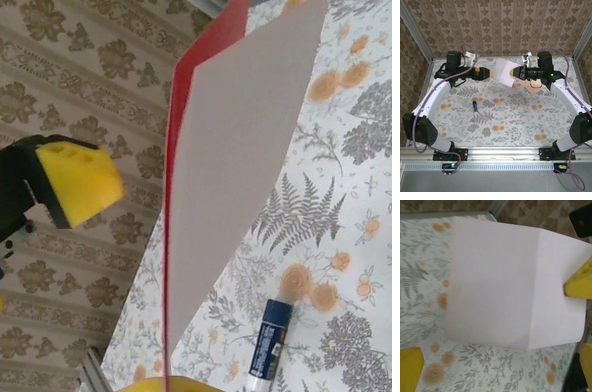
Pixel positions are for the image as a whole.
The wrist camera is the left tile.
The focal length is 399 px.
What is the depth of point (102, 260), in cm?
80.1
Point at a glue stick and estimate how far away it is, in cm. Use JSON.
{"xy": [272, 341], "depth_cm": 41.3}
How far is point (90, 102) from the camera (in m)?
0.708
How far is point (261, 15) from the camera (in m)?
0.630
